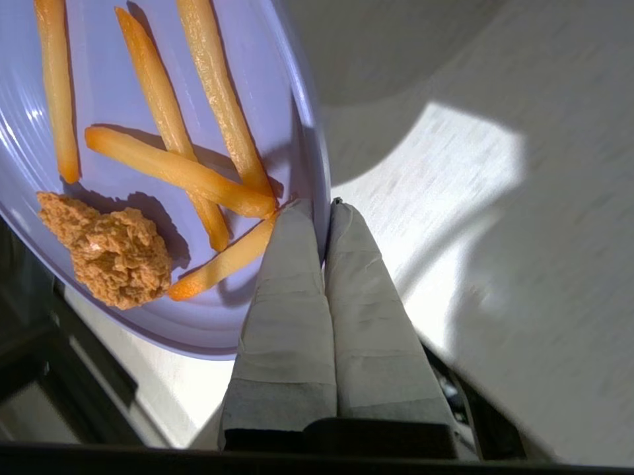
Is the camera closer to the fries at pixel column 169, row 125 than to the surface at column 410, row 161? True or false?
True.
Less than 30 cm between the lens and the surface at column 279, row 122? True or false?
True.
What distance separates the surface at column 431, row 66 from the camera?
Around 20.9 cm.
